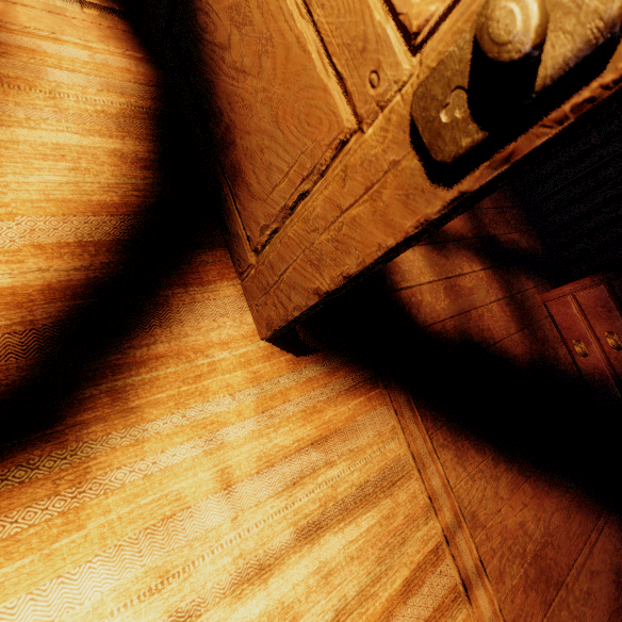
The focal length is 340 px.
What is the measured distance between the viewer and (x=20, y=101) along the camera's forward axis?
117 centimetres

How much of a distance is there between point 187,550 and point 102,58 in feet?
6.05

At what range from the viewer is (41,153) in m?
1.14

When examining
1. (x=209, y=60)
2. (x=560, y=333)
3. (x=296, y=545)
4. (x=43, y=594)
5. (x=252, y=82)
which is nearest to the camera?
(x=43, y=594)

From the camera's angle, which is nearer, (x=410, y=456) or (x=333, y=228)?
(x=333, y=228)

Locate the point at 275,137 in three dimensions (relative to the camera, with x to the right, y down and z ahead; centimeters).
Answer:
(-10, -50, 98)

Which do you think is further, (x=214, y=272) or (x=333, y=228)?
(x=214, y=272)

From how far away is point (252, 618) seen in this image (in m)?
0.97

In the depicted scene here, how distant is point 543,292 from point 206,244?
275cm

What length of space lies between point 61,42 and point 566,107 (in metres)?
1.76

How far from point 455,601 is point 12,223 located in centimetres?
207

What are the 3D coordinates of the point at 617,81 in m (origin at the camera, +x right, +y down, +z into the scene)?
(0.37, -0.28, 0.42)

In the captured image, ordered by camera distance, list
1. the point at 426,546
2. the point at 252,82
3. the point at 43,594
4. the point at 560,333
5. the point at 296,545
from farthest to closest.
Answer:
1. the point at 560,333
2. the point at 426,546
3. the point at 296,545
4. the point at 252,82
5. the point at 43,594

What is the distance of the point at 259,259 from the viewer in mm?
1204

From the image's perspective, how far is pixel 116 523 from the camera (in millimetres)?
894

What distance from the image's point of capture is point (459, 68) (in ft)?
1.74

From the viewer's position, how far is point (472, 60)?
0.51 m

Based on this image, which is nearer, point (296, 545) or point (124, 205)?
point (296, 545)

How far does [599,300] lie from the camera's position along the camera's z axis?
243 centimetres

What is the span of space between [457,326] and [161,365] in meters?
1.66

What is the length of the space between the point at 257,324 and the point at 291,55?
0.83 meters

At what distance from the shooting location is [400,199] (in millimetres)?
691

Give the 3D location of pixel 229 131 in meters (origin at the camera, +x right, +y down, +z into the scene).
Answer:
(-0.28, -0.62, 1.18)
